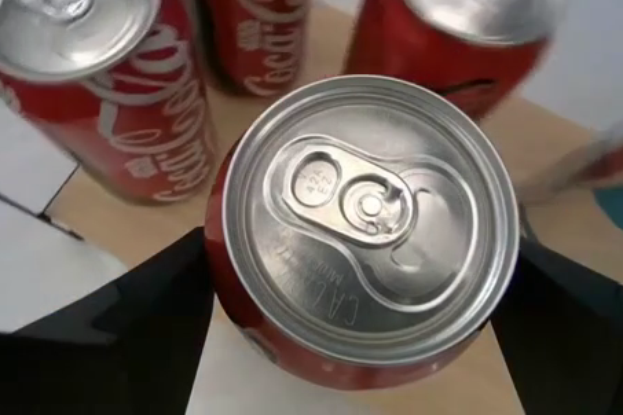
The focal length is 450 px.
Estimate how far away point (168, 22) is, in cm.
13.4
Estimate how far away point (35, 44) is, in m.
0.123
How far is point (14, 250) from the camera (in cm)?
26.9
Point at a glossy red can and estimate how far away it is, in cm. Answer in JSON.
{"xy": [356, 334], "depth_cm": 7.7}
